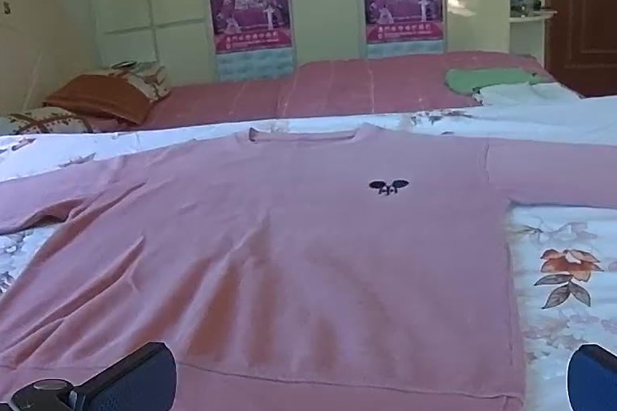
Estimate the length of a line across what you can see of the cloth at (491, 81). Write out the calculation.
Real size ≈ 32.9 cm
Opposite edges: (446, 83), (546, 79)
Size in the image = √((546 - 446)² + (83 - 79)²) = 100 px
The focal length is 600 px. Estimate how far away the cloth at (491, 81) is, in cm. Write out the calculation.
Depth = focal length · real size / size in the image = 600 · 32.9 / 100 = 197.4 cm
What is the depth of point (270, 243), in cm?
55.8
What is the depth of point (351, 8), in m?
2.72
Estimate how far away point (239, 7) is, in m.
2.66
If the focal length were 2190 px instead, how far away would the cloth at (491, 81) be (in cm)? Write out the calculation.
Depth = focal length · real size / size in the image = 2190 · 32.9 / 100 = 720.5 cm
